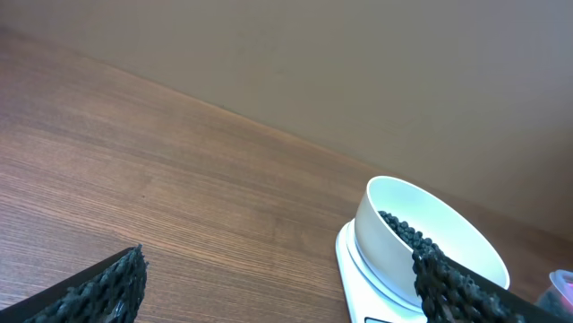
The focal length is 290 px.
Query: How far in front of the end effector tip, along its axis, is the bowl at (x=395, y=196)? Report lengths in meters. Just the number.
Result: 0.261
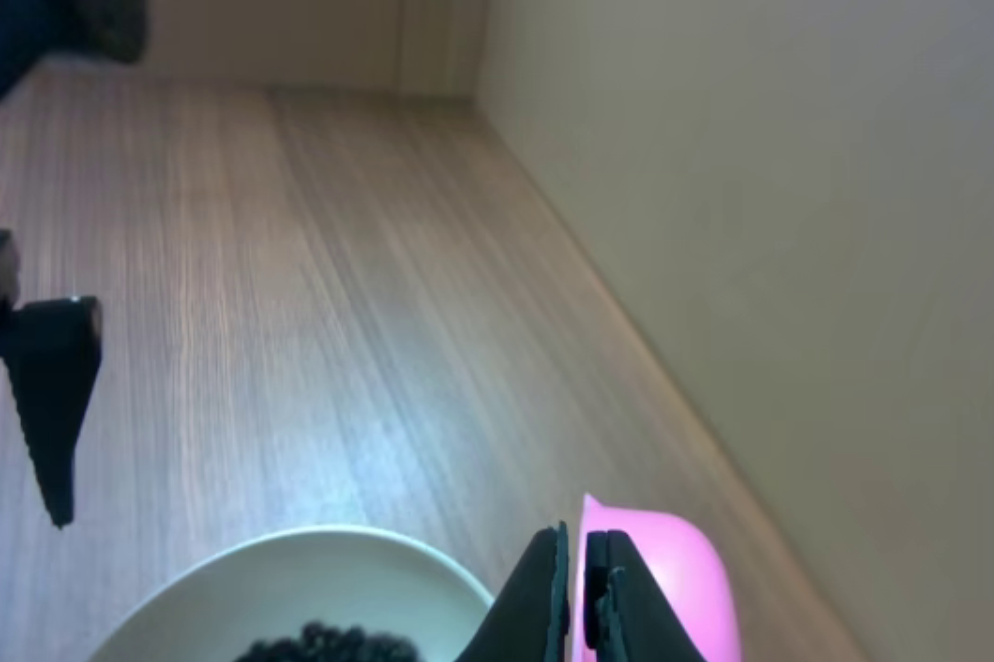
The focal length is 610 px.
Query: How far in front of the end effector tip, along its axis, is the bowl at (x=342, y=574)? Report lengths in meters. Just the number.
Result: 0.136
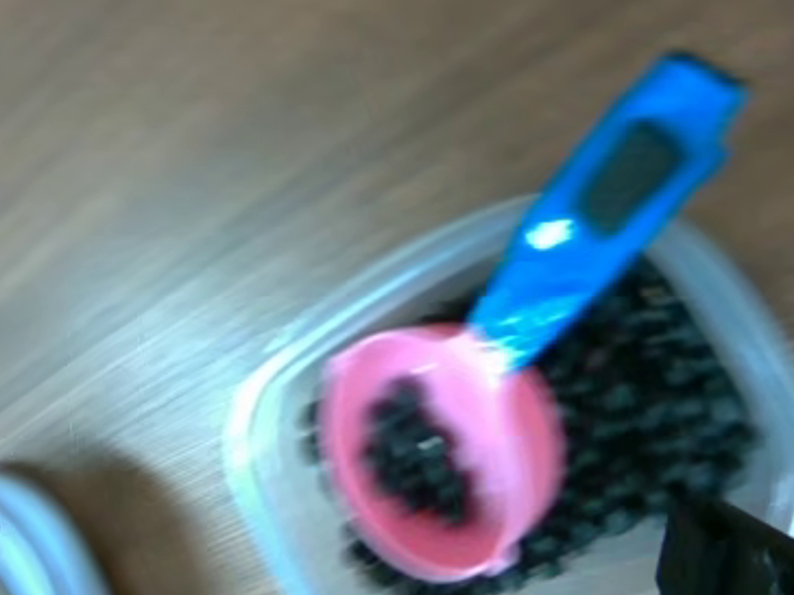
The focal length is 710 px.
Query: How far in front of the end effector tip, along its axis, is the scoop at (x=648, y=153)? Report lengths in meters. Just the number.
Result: 0.076
